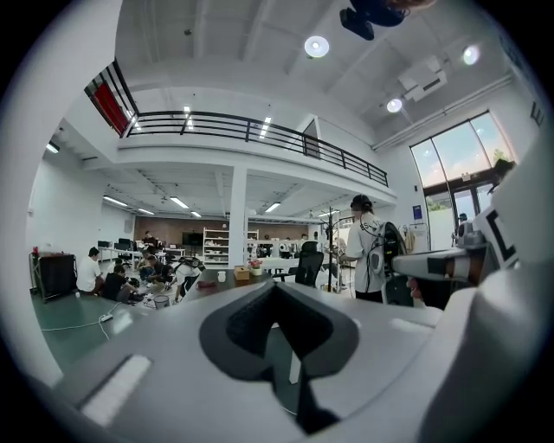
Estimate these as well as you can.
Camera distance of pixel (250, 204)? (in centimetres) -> 443.7 centimetres
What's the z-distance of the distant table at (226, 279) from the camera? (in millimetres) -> 1188 millimetres
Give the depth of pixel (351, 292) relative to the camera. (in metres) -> 2.419 metres
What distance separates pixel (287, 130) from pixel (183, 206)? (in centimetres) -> 352.6 centimetres
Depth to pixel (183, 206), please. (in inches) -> 136.4 inches
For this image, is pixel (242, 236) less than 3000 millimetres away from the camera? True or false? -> True
